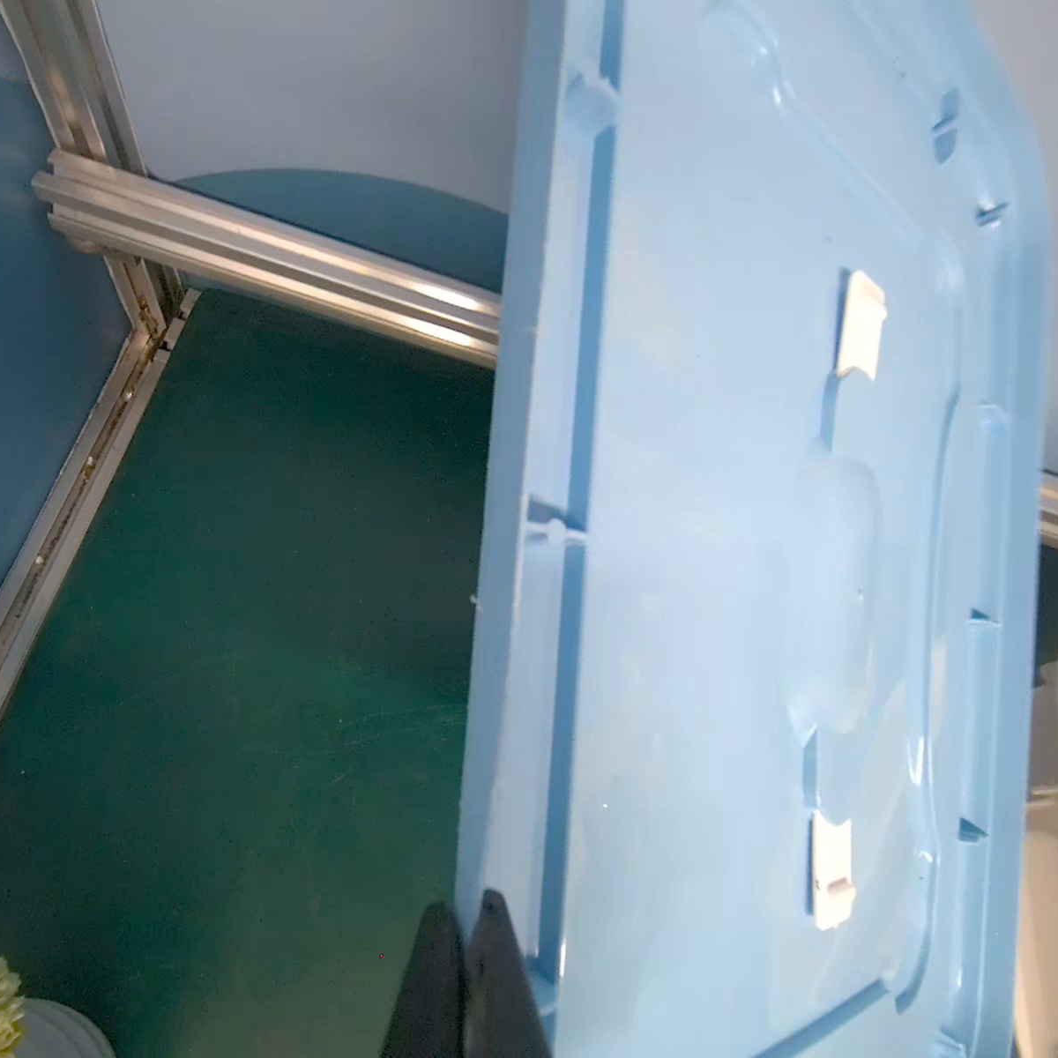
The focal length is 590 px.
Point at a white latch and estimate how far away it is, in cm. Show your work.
Location: (830, 839)
Edge pixels: (831, 824), (835, 927)
Size in pixels = sqrt((835 - 831)^2 + (927 - 824)^2) = 103 px
Actual size: about 2.8 cm
Depth = focal length * actual size / size in pixels = 590 * 2.8 / 103 = 16.0 cm
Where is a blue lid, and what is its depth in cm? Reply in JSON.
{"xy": [748, 758], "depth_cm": 14.6}
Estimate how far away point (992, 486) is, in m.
0.203
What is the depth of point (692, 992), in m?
0.135
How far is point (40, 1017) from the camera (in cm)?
27.0
